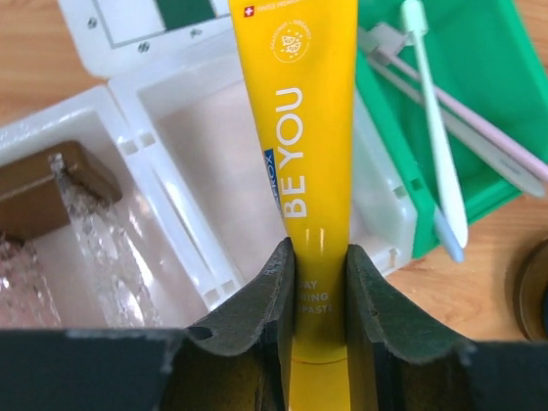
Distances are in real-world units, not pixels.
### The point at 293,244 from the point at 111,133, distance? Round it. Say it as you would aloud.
fourteen centimetres

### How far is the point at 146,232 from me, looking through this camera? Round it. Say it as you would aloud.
thirty centimetres

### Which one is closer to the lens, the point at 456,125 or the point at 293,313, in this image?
the point at 293,313

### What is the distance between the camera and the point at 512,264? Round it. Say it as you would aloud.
thirty-four centimetres

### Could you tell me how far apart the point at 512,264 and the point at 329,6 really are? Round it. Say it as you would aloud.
thirty centimetres

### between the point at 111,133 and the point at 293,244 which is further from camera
the point at 111,133

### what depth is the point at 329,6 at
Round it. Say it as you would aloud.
twelve centimetres

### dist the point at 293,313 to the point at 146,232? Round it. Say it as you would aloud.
twenty centimetres

